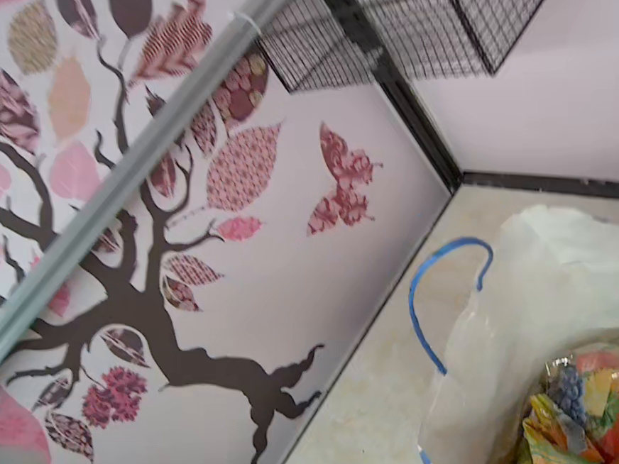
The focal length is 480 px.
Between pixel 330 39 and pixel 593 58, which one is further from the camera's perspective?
pixel 330 39

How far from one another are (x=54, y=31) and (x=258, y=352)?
47.2cm

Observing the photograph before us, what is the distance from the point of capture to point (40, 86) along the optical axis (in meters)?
0.591

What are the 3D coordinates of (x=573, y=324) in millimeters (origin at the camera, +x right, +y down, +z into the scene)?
(268, 87, 447)

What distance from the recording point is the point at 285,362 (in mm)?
807

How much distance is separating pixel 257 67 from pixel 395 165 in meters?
0.296

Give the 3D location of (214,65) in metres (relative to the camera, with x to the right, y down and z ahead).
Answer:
(-0.115, -0.195, 0.655)

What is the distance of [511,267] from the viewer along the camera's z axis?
0.398 metres

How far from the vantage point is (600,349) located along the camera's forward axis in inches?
16.11

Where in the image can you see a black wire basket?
(428, 15)

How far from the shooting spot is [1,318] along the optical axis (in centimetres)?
58.6

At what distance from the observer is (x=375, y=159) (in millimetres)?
843

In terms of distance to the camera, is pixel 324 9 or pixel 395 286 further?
pixel 395 286

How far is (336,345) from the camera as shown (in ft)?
2.815

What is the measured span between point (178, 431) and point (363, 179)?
1.583 feet

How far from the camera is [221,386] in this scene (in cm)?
75.5

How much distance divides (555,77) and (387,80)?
268mm

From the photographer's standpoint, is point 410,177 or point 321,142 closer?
point 321,142
